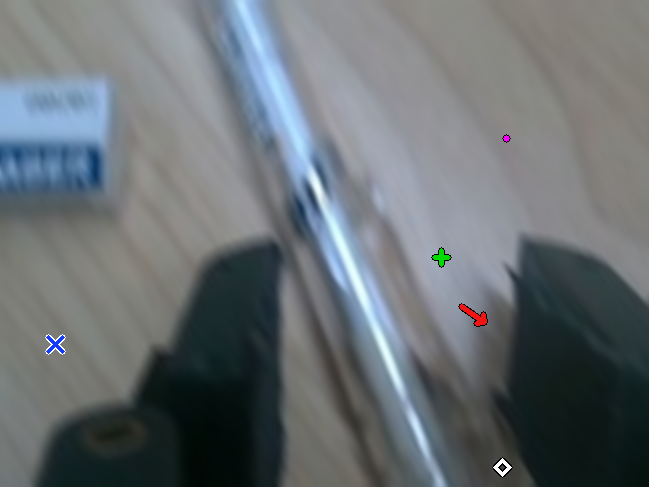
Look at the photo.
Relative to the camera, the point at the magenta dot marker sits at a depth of 12 centimetres.
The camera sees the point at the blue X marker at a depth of 12 centimetres.
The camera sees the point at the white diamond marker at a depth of 11 centimetres.
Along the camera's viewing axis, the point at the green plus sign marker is 12 centimetres out.
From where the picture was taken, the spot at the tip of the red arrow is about 12 centimetres away.
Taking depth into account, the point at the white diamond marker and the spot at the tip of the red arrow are 2 centimetres apart.
